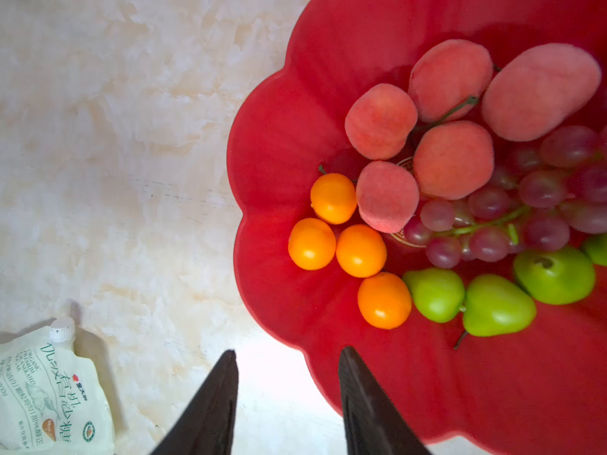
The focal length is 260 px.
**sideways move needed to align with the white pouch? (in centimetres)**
29.5 left

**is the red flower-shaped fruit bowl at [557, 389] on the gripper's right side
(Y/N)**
Y

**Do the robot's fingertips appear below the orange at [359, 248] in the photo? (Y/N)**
Y

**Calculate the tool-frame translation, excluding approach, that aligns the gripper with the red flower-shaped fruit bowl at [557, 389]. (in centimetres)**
13.6 right / 4.3 down

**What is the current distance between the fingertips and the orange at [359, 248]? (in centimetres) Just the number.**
8.9

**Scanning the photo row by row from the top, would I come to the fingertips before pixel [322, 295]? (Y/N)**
N

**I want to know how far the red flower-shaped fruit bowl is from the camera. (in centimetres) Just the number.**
12.8

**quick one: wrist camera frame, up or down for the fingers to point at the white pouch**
down

